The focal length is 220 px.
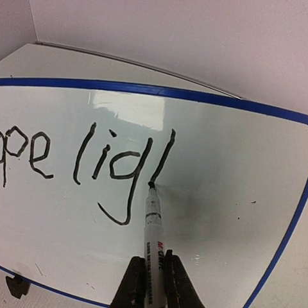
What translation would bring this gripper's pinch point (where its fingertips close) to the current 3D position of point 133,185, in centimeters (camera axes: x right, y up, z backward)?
(-1.6, 3.0, -5.2)

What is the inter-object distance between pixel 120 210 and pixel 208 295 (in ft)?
0.390

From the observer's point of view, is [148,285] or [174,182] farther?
[174,182]

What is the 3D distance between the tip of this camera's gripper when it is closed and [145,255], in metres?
0.008

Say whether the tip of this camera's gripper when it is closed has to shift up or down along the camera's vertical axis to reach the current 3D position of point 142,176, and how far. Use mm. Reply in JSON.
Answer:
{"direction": "up", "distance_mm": 37}

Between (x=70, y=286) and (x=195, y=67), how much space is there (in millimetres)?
496

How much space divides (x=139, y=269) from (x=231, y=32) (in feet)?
1.520

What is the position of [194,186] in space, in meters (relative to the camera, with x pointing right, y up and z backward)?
(0.026, -0.021, -0.142)

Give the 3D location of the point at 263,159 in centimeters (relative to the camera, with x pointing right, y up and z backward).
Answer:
(7.2, -0.4, -13.3)

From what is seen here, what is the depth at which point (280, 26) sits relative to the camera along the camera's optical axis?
1.088ft

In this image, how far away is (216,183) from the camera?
0.140 meters

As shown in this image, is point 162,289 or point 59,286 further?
point 59,286

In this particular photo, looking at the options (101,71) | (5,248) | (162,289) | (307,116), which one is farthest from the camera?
(101,71)

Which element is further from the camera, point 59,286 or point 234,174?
point 59,286

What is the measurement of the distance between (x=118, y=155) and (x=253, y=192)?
0.309 ft

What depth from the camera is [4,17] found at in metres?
0.476

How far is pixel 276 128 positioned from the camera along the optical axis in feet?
0.413

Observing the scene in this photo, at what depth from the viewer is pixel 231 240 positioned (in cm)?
15.2

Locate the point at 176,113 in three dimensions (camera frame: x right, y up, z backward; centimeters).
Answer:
(1.3, 2.4, -12.9)

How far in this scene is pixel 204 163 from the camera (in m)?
0.137

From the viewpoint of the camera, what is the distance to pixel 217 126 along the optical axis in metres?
0.129

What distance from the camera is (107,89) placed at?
5.06 inches

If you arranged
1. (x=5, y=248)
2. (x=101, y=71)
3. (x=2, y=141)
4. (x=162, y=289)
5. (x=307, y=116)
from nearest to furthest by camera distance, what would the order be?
1. (x=162, y=289)
2. (x=307, y=116)
3. (x=2, y=141)
4. (x=5, y=248)
5. (x=101, y=71)

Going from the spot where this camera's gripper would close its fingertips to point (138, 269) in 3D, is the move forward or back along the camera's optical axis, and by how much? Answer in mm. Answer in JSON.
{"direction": "back", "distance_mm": 17}

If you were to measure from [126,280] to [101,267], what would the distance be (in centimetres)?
12.1

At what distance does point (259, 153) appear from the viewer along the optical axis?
13.2 centimetres

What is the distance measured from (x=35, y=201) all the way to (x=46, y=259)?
2.56 inches
